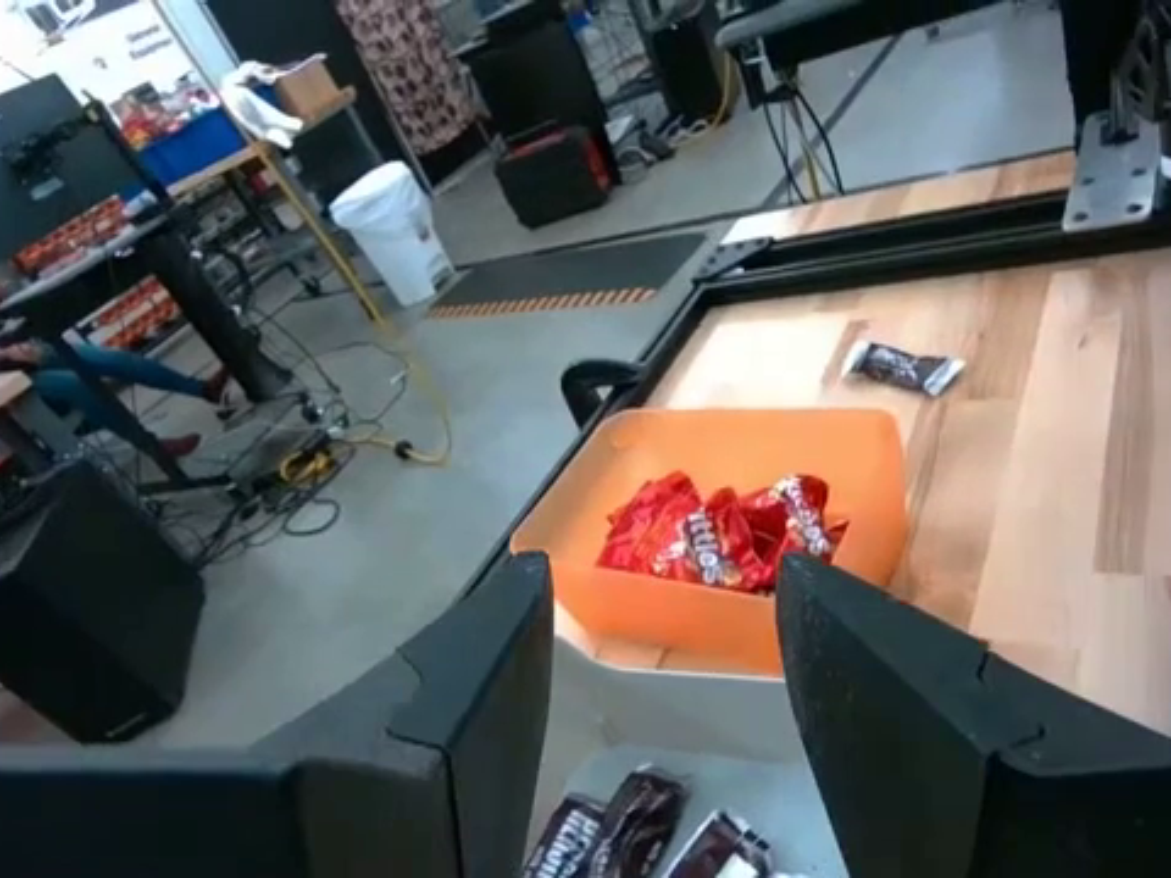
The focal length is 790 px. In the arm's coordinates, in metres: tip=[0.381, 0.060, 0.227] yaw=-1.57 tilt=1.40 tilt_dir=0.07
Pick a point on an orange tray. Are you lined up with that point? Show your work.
Orange tray: at (723, 630)
Where the gripper would land if lowered vertically: below the image
Gap right in the image ≈ -0.024 m
Gap up in the image ≈ 0.179 m
Image right, in the arm's axes = (cos(yaw), sin(yaw)) = (cos(-1.57), sin(-1.57)) = (0.001, -1.000)
Image up, in the arm's axes = (-sin(yaw), cos(yaw)) = (1.000, 0.001)
Move = gap right * image right + gap up * image up = -0.024 * (0.001, -1.000) + 0.179 * (1.000, 0.001) = (0.179, 0.024) m
Target = tip + move = (0.381, 0.060) + (0.179, 0.024) = (0.560, 0.084) m
Length of the move = sqrt(0.179^2 + 0.024^2) = 0.181 m
Lined up (within 0.02 m)? 0.181 >= 0.02, so no
